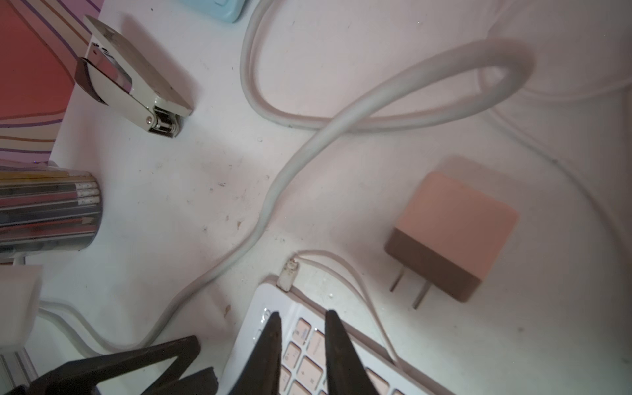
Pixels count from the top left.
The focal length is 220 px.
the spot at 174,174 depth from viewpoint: 20 centimeters
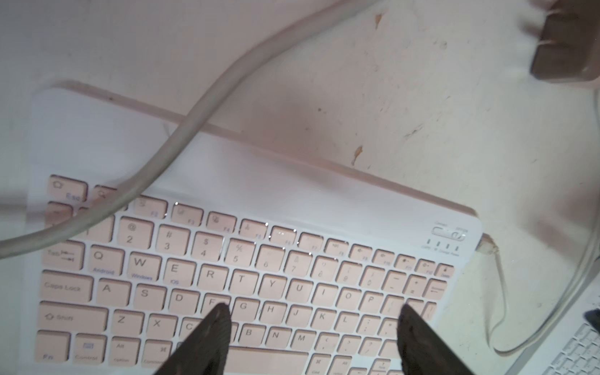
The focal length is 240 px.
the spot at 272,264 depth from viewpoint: 14 centimeters
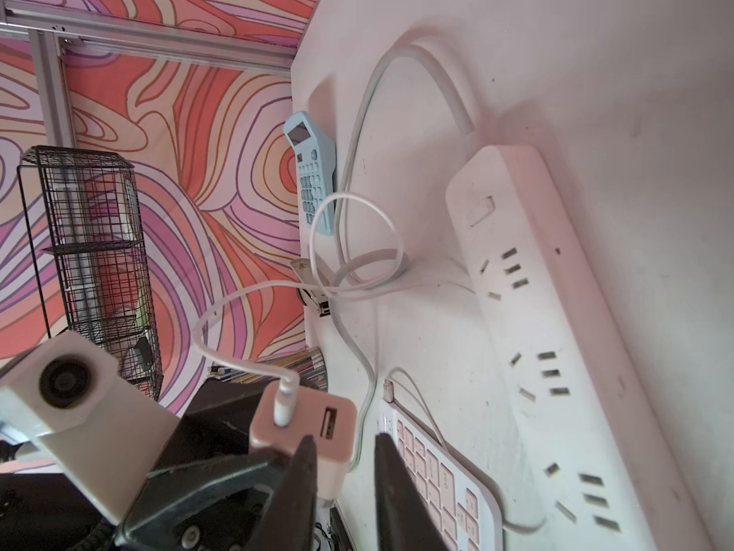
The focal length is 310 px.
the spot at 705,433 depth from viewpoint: 11 centimeters
